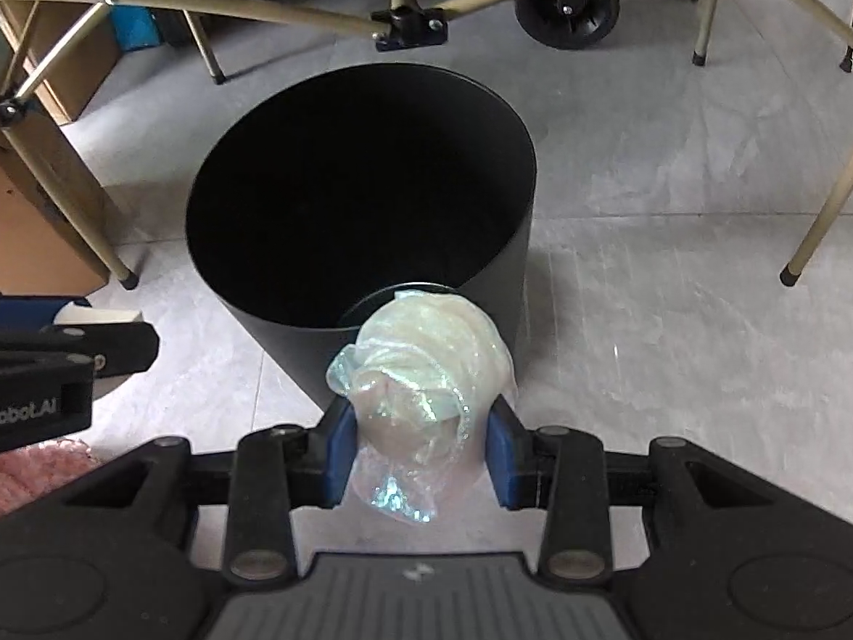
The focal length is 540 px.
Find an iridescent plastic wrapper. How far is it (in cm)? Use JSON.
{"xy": [424, 372], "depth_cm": 12.5}
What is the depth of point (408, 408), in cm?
12.3
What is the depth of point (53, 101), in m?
0.842
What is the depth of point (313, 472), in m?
0.090
